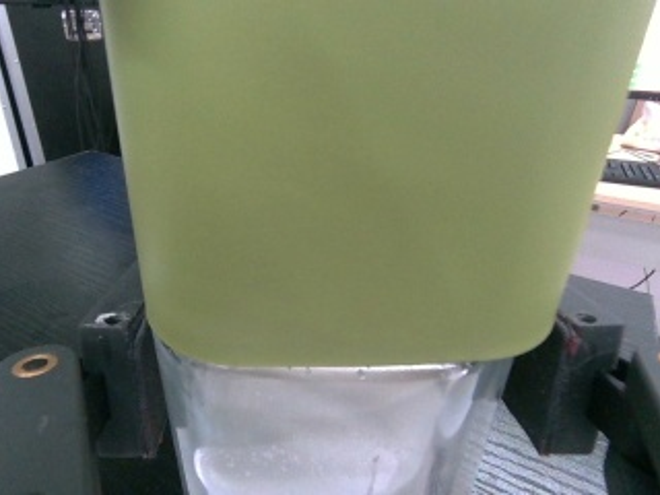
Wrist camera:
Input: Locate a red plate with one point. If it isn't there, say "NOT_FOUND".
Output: NOT_FOUND
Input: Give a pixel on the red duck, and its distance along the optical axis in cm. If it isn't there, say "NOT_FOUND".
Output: NOT_FOUND
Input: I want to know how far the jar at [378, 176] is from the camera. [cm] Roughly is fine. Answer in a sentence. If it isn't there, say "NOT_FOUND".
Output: The jar at [378, 176] sits about 5 centimeters away.
